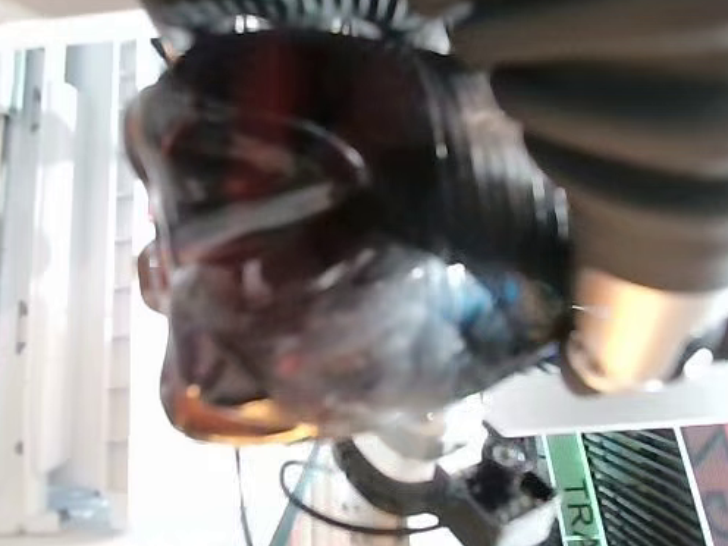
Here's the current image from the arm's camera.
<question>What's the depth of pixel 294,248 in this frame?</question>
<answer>9.8 centimeters</answer>
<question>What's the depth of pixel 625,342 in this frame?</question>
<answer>11.5 centimeters</answer>
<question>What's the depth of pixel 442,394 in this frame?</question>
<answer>11.3 centimeters</answer>
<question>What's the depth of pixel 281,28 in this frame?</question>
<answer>7.1 centimeters</answer>
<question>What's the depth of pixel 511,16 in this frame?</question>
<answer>7.8 centimeters</answer>
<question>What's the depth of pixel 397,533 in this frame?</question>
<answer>17.5 centimeters</answer>
